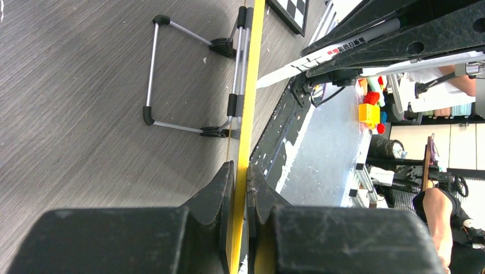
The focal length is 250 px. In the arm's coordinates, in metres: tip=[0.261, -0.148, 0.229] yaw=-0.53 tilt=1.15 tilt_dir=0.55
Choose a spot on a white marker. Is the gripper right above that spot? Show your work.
White marker: pixel (324, 54)
Where the gripper would land: (111, 160)
Error right in the image ≈ 0.070 m
Error up in the image ≈ 0.085 m
Image right, in the arm's axes = (cos(yaw), sin(yaw)) = (cos(-0.53), sin(-0.53)) = (0.863, -0.506)
Image up, in the arm's axes = (-sin(yaw), cos(yaw)) = (0.506, 0.863)
Move = error right * image right + error up * image up = 0.070 * (0.863, -0.506) + 0.085 * (0.506, 0.863) = (0.103, 0.038) m
Goal = tip + move = (0.261, -0.148) + (0.103, 0.038) = (0.364, -0.110) m
Length of the move = sqrt(0.103^2 + 0.038^2) = 0.110 m
Lined up (within 0.02 m)? 0.110 >= 0.02, so no
